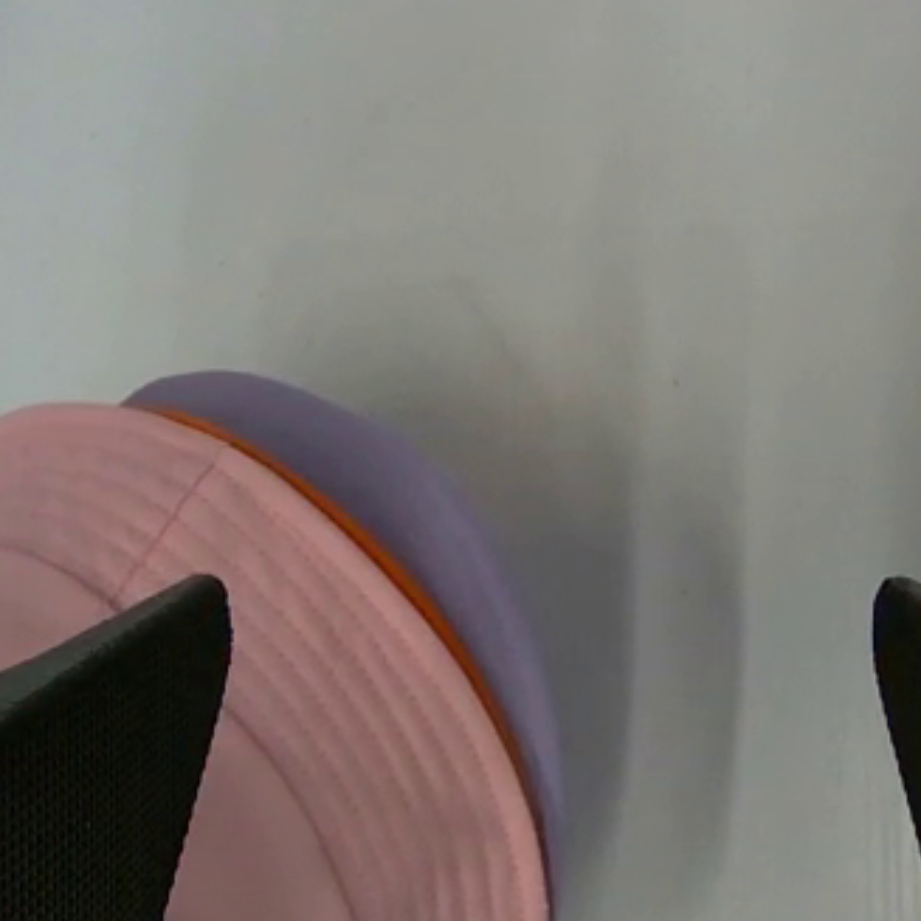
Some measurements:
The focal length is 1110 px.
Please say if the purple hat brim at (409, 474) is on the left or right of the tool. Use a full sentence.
Relative to the gripper, the purple hat brim at (409, 474) is on the left.
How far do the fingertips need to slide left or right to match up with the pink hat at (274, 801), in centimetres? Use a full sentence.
The lateral move that lines the hand up with the pink hat at (274, 801) is 6.4 cm to the left.
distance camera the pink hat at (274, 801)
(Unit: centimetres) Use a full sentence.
From the lens, the pink hat at (274, 801) is about 24.7 cm away.
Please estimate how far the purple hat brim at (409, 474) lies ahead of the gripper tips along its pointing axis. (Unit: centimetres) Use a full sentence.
The remaining forward travel before the fingers are even with the purple hat brim at (409, 474) is 10.8 cm.
